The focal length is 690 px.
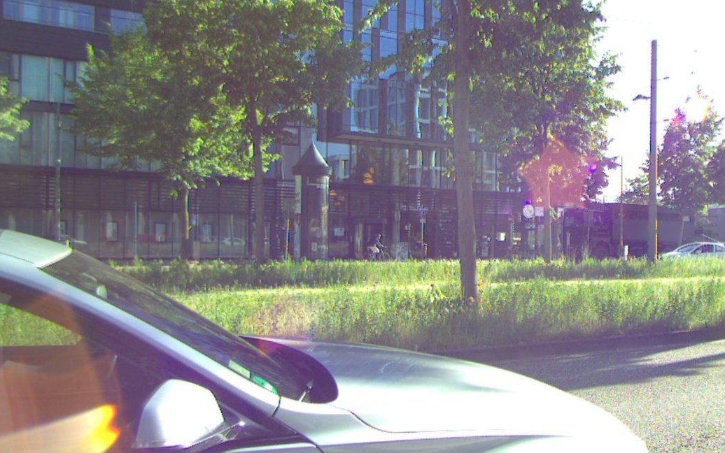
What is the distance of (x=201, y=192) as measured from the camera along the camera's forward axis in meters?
44.2

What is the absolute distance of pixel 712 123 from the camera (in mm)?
40585

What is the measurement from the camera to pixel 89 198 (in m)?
41.8

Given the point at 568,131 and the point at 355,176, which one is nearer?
the point at 568,131

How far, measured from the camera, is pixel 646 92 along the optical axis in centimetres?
2566

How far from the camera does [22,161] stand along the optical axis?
40427 mm

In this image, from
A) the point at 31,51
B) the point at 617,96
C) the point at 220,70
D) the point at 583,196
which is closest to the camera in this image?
the point at 220,70

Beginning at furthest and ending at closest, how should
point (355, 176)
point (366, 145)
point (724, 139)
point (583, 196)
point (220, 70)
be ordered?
point (355, 176) → point (366, 145) → point (583, 196) → point (724, 139) → point (220, 70)

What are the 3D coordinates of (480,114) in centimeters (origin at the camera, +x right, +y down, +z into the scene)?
(370, -336, 2124)

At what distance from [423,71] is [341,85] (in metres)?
12.4

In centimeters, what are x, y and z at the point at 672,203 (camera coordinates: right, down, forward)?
(1931, -142, 4091)

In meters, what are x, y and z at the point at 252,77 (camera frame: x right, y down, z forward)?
(-2.86, -3.84, 19.02)

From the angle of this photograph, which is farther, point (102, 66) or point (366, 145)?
point (366, 145)

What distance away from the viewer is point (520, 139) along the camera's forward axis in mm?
25312

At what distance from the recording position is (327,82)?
21.1 metres

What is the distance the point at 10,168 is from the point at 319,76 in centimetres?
2722

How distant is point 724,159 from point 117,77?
2437cm

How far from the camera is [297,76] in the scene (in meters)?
19.4

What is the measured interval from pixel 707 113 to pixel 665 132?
9.60ft

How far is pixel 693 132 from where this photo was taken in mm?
41019

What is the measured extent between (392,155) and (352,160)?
9917mm

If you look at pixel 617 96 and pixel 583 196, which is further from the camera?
pixel 583 196

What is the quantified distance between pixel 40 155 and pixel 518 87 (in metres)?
29.8
